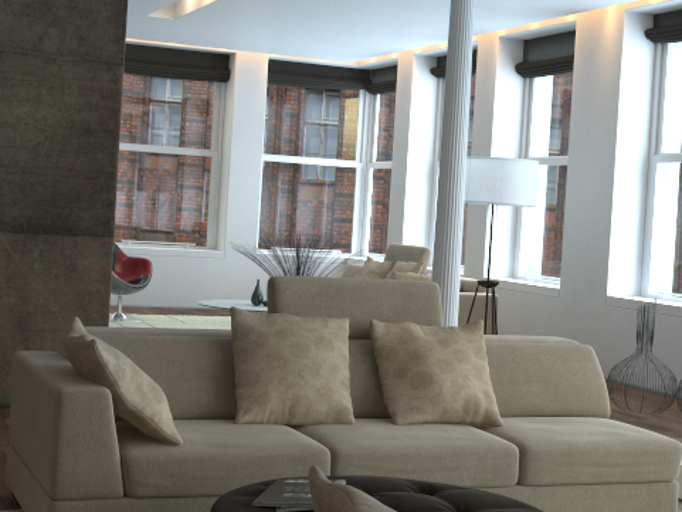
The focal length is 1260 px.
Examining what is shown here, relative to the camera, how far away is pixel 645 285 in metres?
10.3

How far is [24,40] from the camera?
277 inches

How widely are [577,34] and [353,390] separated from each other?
645 centimetres

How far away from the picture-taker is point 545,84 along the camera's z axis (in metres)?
12.0

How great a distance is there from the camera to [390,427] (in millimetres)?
4974

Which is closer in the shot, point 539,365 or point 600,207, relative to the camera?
point 539,365

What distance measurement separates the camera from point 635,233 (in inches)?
408

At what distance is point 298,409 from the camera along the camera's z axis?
4.90m

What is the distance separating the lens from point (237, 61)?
14.6 m

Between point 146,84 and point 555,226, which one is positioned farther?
point 146,84

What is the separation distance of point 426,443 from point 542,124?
764 cm

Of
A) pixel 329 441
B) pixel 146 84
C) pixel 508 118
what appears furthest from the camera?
pixel 146 84

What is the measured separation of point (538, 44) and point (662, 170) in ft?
7.58

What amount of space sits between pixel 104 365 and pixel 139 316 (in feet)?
28.8

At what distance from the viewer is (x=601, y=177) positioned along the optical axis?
1039 cm

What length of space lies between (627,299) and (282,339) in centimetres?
561

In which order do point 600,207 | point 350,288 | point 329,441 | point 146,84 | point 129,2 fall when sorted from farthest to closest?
1. point 146,84
2. point 129,2
3. point 600,207
4. point 350,288
5. point 329,441

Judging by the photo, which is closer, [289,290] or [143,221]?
[289,290]

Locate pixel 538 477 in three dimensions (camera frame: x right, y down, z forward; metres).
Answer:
(0.76, 0.86, 4.90)

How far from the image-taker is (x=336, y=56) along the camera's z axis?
14.3m

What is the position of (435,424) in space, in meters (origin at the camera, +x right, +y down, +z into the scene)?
(0.38, 0.68, 5.09)

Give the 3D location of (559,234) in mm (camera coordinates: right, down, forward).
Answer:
(2005, -197, 11560)

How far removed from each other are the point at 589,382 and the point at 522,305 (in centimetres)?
585
